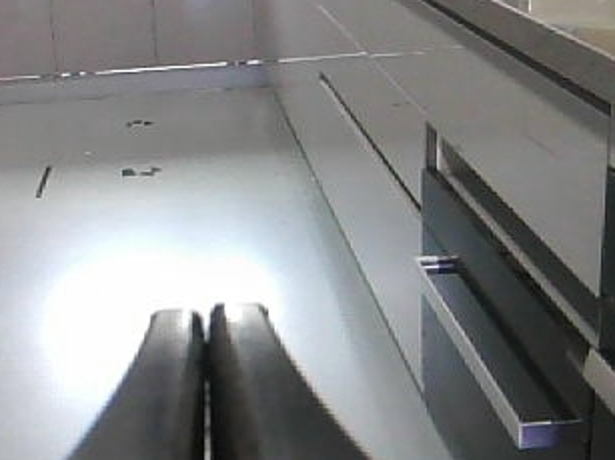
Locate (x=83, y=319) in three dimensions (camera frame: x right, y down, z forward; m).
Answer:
(-0.489, 0.196, 2.159)

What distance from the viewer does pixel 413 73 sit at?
152.3 centimetres

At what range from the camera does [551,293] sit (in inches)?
41.90

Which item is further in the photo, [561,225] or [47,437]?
[47,437]

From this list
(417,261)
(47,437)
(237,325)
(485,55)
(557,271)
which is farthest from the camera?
(47,437)

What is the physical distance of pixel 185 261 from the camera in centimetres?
243.2

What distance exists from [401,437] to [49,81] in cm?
252.2

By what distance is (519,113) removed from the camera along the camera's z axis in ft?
3.492

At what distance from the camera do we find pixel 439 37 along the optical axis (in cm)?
134.3

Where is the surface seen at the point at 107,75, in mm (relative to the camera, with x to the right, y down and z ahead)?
(-790, -610, 3832)

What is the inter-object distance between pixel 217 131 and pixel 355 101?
55.67 inches

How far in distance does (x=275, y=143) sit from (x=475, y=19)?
2.126 metres

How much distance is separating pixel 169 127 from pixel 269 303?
4.575ft

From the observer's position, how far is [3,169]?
3.087 metres

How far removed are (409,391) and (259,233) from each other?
804mm

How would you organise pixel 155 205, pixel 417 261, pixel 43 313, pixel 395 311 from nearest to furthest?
1. pixel 417 261
2. pixel 395 311
3. pixel 43 313
4. pixel 155 205

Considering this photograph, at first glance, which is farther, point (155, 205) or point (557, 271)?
point (155, 205)

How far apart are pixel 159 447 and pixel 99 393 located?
1.865 meters

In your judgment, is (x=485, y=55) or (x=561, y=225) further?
(x=485, y=55)

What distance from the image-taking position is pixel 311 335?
209.4cm

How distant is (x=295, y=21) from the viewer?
282.9 cm

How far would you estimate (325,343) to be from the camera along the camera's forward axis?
6.782ft

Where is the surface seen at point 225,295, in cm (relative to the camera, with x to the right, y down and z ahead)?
(-18.6, 14.7, 225.9)
